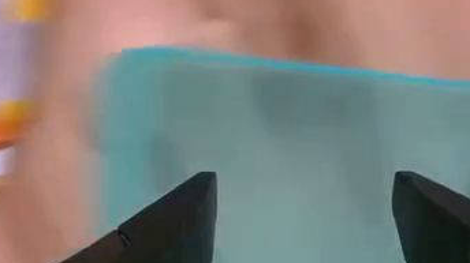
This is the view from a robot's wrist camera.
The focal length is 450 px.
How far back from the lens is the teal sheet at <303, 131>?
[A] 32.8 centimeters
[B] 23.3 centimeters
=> [B] 23.3 centimeters
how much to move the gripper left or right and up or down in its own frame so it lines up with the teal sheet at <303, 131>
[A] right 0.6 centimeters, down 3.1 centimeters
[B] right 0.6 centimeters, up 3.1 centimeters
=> [A] right 0.6 centimeters, down 3.1 centimeters
